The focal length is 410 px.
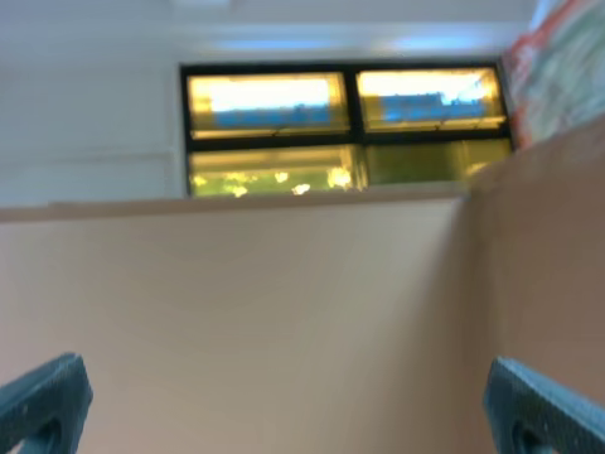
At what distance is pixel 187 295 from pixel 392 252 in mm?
309

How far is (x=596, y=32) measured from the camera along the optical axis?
158.9 cm

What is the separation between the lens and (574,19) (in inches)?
66.36

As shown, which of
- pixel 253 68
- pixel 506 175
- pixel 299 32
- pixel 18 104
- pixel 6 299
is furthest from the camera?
pixel 253 68

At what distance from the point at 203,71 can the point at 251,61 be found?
0.228m

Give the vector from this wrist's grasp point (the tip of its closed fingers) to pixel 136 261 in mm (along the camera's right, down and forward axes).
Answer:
(-224, 13, 458)

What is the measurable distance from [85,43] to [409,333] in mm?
1628

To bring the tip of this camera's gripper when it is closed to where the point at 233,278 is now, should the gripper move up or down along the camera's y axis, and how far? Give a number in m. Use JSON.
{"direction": "down", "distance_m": 0.038}

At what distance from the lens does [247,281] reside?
579mm

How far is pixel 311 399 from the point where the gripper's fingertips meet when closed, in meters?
0.524

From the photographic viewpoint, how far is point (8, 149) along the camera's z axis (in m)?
1.439

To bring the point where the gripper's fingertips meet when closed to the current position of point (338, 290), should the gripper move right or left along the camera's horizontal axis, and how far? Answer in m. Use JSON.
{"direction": "right", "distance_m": 0.056}

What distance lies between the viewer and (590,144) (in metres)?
0.486

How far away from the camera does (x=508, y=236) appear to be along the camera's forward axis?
602mm

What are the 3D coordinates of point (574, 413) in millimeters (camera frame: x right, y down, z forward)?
(45, 31, 69)

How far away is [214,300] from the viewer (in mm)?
567

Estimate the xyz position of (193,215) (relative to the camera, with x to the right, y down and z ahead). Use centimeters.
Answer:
(-15.5, -1.7, 57.5)

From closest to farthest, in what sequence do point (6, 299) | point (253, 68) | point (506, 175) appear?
point (6, 299) → point (506, 175) → point (253, 68)

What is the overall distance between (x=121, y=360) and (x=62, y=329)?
0.285 feet

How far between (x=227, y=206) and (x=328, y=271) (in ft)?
0.574

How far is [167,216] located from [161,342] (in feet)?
0.567

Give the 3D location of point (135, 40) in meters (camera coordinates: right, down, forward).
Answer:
(-0.669, -0.745, 1.600)

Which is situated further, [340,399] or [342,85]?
[342,85]

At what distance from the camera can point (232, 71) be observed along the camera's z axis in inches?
74.40

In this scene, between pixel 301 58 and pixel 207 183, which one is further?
pixel 301 58

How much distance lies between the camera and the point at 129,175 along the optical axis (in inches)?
60.70

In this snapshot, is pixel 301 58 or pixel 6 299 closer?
pixel 6 299
